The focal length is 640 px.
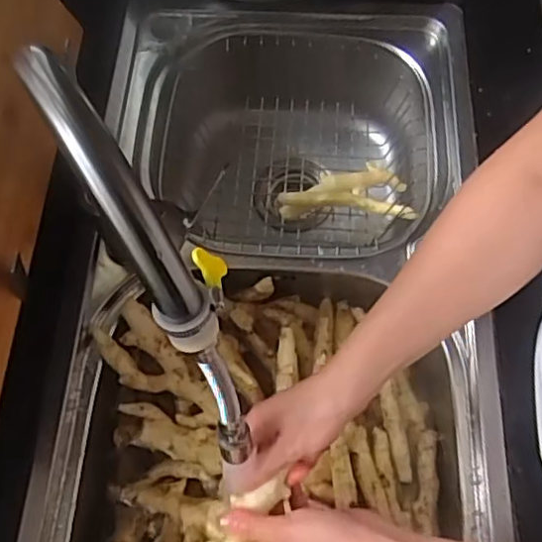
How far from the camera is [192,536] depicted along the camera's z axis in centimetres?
59.4

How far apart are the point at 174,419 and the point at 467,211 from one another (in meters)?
0.358

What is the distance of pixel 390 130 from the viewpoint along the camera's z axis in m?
0.792

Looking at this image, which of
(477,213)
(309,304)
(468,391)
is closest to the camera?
(477,213)

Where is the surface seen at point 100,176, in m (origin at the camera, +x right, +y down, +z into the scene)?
(-0.082, -0.046, 0.302)

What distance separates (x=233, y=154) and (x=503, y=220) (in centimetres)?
51.2

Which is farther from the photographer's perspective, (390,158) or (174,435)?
(390,158)

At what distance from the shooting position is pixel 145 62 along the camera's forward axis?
74.4 cm

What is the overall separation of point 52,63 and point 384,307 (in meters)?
0.283

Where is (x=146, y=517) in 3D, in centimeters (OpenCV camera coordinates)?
(-11.7, 22.6, 63.5)

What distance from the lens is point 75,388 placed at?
24.65 inches

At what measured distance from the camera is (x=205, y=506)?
606 mm

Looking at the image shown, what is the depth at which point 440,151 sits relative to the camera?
690 millimetres

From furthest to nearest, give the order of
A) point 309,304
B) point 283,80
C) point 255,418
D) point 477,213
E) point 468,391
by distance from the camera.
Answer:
point 283,80, point 309,304, point 468,391, point 255,418, point 477,213

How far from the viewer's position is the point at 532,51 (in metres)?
0.727

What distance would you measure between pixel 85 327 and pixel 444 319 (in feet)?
1.158

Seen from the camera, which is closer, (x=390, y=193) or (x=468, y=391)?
(x=468, y=391)

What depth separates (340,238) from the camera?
77.3 centimetres

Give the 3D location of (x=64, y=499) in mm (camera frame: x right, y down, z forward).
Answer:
(-183, 198, 599)

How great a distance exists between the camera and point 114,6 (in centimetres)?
78.5

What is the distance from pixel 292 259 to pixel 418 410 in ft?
0.694

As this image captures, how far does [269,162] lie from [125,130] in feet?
0.631
